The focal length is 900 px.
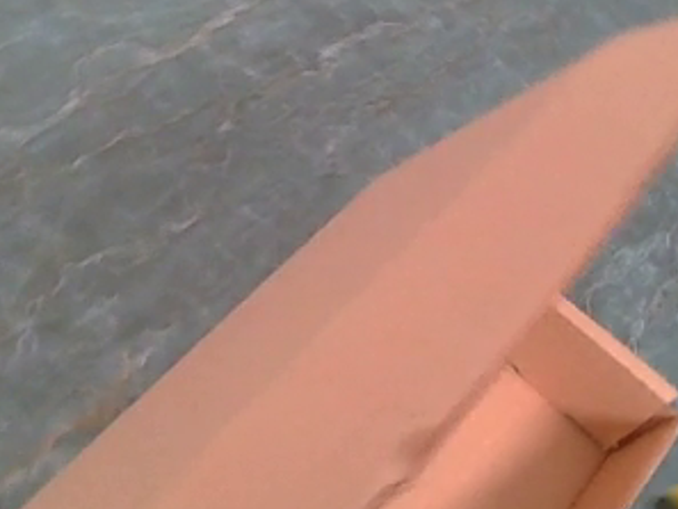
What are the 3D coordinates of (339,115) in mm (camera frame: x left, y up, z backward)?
(0, 52, -330)

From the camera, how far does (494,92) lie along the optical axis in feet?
1.136

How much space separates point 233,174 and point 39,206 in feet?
0.216

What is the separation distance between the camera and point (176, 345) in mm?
279

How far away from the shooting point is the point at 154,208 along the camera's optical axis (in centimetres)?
30.0

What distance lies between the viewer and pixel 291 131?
0.324 m

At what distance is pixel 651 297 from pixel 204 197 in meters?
0.157

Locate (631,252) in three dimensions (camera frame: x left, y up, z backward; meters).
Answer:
(-0.103, 0.001, -0.321)

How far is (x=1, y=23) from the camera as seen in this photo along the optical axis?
327 millimetres

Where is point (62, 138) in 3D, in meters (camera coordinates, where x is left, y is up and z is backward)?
(0.096, 0.041, -0.307)

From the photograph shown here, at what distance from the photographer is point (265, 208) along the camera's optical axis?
30.7 cm

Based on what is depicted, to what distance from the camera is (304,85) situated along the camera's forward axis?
13.17 inches

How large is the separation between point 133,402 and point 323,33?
16.4 centimetres

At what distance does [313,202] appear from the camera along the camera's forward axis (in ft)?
1.018

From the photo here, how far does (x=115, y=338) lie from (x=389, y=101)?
0.444 ft

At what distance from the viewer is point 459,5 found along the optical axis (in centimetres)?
36.7

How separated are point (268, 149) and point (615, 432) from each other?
14.7 cm

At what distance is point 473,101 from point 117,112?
0.438 ft
